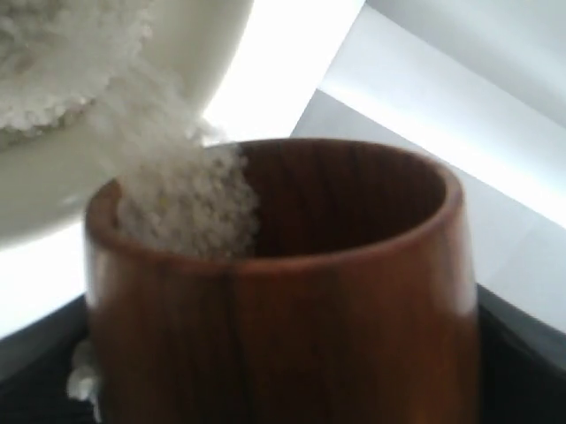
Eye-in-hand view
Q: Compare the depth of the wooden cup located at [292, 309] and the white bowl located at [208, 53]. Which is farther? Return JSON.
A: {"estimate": "white bowl"}
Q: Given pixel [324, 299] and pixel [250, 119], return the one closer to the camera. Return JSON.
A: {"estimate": "pixel [324, 299]"}
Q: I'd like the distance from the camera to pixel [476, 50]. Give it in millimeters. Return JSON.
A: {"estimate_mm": 372}
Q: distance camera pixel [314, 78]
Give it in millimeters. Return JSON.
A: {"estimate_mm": 371}
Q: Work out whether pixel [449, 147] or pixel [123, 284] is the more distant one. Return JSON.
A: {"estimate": "pixel [449, 147]"}
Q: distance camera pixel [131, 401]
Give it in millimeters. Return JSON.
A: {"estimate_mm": 73}
